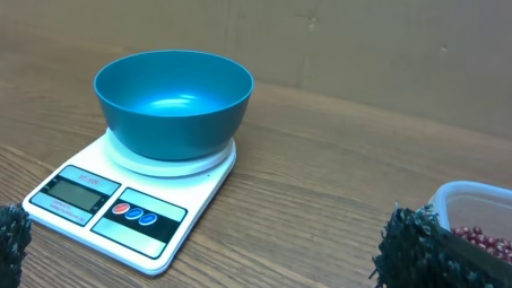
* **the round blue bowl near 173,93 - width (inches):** 5.4
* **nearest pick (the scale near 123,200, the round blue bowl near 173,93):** scale
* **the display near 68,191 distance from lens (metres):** 0.346
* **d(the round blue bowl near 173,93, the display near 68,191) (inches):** 7.0
